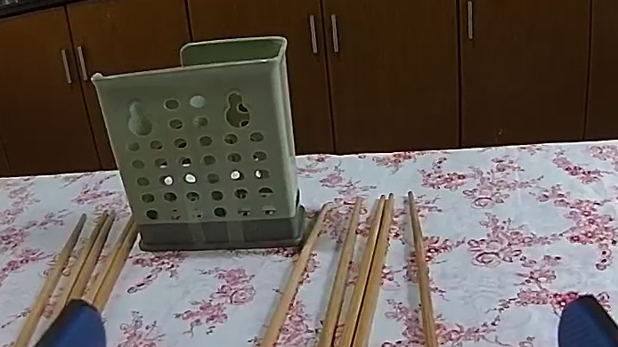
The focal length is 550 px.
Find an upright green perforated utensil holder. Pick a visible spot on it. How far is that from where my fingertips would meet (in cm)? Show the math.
Where the fingertips would meet: pixel (338, 304), depth ≈ 12.9 cm
Upright green perforated utensil holder: pixel (208, 151), depth ≈ 36.5 cm
Forward = object depth − fingertip depth = 36.5 − 12.9 = 23.6 cm
Right of the fingertips ≈ -8.6 cm
Down from the fingertips ≈ -3.8 cm
Distance = √(forward² + right² + down²) = √(23.6² + (-8.6)² + (-3.8)²) = 25.4 cm
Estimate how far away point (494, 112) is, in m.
1.568
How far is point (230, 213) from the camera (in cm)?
38.7
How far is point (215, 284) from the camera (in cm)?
35.6
